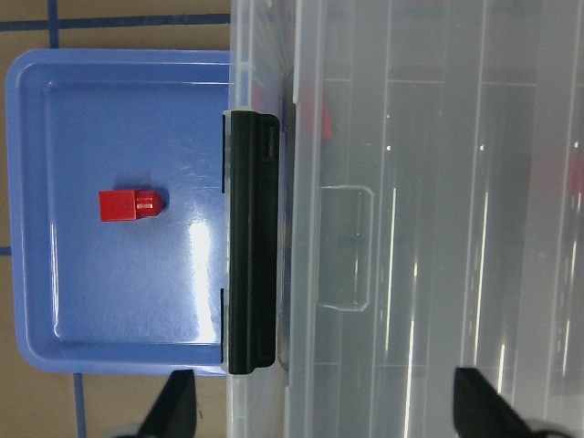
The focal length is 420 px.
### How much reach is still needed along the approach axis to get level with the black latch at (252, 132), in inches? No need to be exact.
5

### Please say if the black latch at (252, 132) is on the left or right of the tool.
left

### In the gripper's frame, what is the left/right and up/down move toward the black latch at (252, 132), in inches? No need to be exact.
left by 2 / up by 4

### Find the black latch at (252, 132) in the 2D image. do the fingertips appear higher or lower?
lower

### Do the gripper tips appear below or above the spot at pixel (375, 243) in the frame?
below

